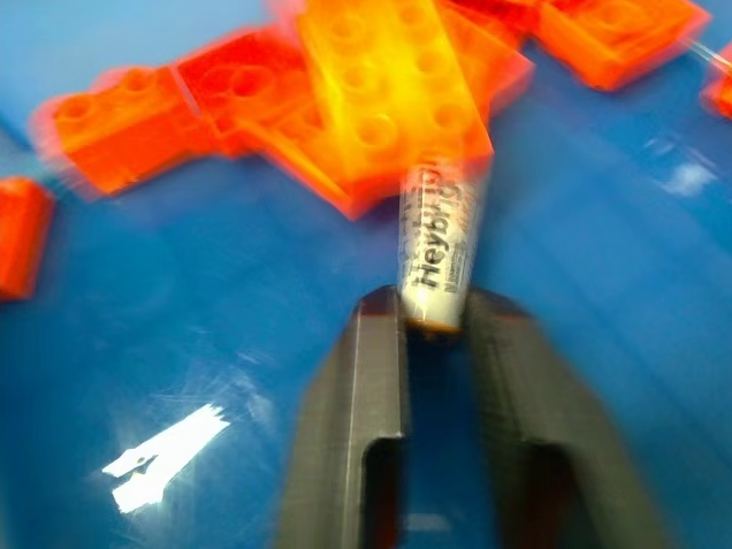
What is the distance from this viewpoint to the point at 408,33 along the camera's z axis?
11.0 cm

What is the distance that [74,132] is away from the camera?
0.379 ft

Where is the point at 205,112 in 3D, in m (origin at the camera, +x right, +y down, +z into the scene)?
(-0.044, -0.044, 0.122)

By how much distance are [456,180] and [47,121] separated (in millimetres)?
106

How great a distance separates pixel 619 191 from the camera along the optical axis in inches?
4.91

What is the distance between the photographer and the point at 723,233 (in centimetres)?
11.7

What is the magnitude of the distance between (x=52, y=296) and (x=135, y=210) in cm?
3.2

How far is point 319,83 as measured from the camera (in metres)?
0.110

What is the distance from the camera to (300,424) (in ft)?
0.213

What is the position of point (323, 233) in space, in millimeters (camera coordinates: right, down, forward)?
(-11, -11, 120)

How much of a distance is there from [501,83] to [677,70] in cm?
6.4

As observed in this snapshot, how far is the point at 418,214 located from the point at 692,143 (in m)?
0.094

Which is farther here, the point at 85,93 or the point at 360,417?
the point at 85,93

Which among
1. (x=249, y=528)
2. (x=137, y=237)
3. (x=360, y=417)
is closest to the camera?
(x=360, y=417)

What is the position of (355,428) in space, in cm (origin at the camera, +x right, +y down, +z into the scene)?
(-0.1, 2.1, 6.1)

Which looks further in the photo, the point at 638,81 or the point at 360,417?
the point at 638,81

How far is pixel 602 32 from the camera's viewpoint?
13.3 cm

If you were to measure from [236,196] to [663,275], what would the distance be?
0.114 meters

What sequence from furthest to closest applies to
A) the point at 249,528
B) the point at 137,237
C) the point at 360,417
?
the point at 137,237 → the point at 249,528 → the point at 360,417

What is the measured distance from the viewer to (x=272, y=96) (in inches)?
4.80

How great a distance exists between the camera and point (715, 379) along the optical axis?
10.0cm

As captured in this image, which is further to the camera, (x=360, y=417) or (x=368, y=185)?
(x=368, y=185)

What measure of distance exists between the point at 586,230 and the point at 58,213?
0.148 meters
